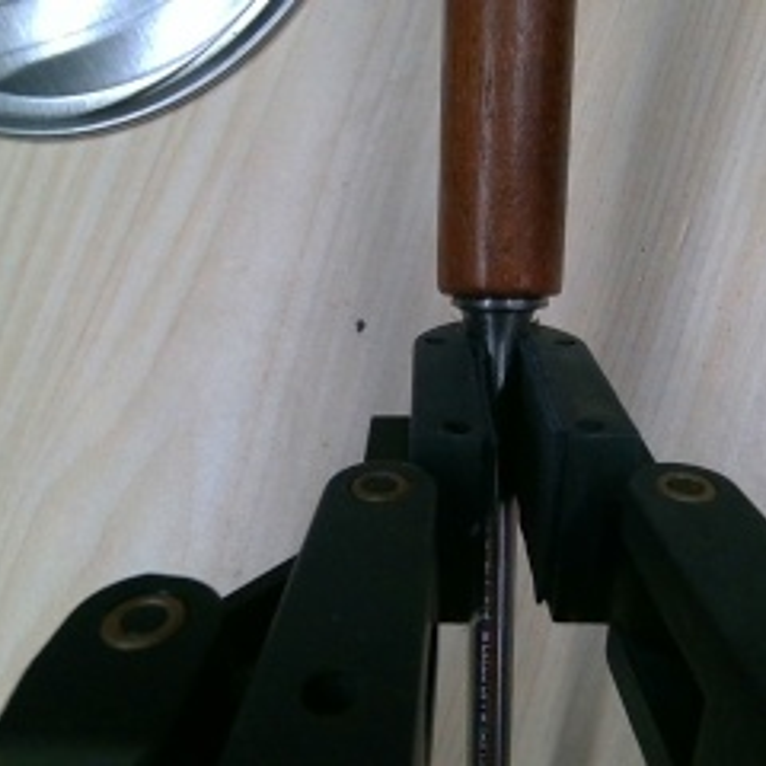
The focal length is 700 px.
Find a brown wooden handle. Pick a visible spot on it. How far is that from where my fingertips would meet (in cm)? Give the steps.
Where the fingertips would meet: at (508, 395), depth ≈ 11.2 cm
Brown wooden handle: at (509, 36), depth ≈ 9.1 cm
Forward = object depth - fingertip depth = 9.1 - 11.2 = -2.1 cm
Right of the fingertips ≈ -0.2 cm
Down from the fingertips ≈ -4.8 cm
Distance = √(forward² + right² + down²) = √((-2.1)² + (-0.2)² + (-4.8)²) = 5.2 cm
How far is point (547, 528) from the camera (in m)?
0.083
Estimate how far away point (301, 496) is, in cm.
15.6
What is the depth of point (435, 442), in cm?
8.0
